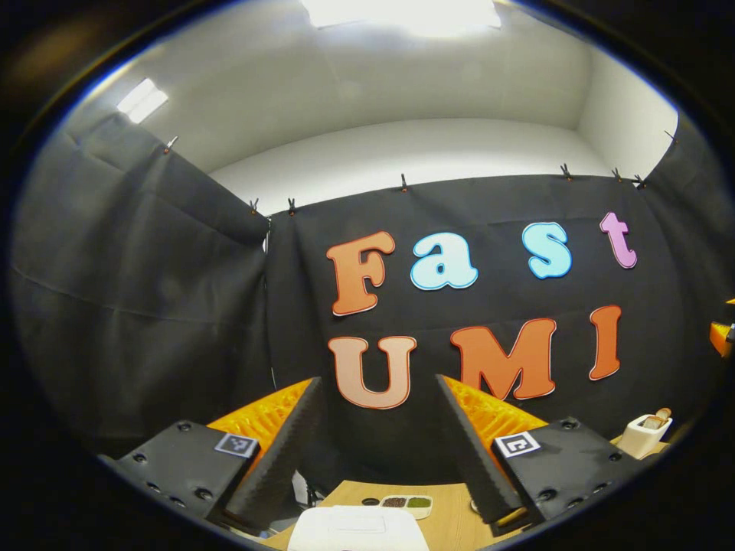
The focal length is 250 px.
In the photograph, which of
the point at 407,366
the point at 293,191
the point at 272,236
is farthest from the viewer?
the point at 293,191

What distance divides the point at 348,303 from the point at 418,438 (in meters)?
0.627

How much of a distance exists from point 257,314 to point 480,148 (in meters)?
1.779

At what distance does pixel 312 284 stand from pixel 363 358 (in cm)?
40.4

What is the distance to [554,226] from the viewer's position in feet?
2.372

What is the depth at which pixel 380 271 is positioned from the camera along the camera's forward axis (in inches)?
35.66

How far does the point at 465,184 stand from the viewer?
93.0 centimetres

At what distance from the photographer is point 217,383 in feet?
2.062

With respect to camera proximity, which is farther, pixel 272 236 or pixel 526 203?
pixel 272 236

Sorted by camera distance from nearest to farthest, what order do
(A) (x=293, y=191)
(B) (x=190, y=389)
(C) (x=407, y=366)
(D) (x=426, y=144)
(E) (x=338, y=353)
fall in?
1. (B) (x=190, y=389)
2. (C) (x=407, y=366)
3. (E) (x=338, y=353)
4. (A) (x=293, y=191)
5. (D) (x=426, y=144)

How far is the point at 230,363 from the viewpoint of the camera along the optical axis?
72.3cm

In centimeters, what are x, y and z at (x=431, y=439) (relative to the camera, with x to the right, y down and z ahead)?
(21.3, 64.1, 64.2)

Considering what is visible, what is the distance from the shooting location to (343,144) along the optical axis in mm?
1582

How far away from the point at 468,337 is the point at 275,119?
2.323 meters

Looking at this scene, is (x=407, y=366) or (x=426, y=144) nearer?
(x=407, y=366)

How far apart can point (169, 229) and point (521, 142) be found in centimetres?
212.3

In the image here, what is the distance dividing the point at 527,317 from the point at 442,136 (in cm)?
152.9

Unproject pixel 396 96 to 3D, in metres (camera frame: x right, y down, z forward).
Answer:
(0.217, -1.691, 1.497)

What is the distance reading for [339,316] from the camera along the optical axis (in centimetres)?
90.9

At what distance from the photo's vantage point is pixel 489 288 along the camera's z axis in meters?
0.742

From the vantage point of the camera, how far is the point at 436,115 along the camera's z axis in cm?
168.6

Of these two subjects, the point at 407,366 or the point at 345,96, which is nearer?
the point at 407,366

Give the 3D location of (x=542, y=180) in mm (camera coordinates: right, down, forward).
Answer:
(775, -485, 811)
